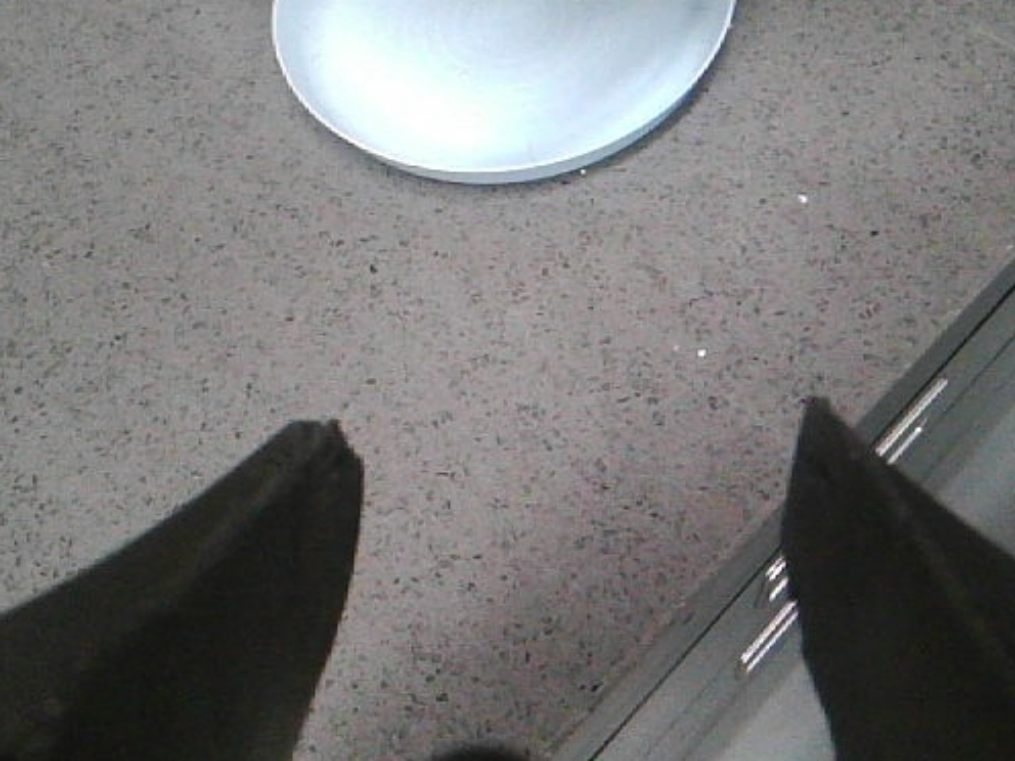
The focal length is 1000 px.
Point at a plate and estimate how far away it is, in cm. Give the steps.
Location: (504, 7)
Edges: (275, 9), (731, 9)
Size in pixels = 731 − 275 = 456 px
Actual size ≈ 18.1 cm
Distance = focal length × actual size / size in pixels = 1000 × 18.1 / 456 = 39.7 cm
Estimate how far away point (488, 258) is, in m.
0.36
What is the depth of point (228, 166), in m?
0.39
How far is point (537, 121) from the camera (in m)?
0.38
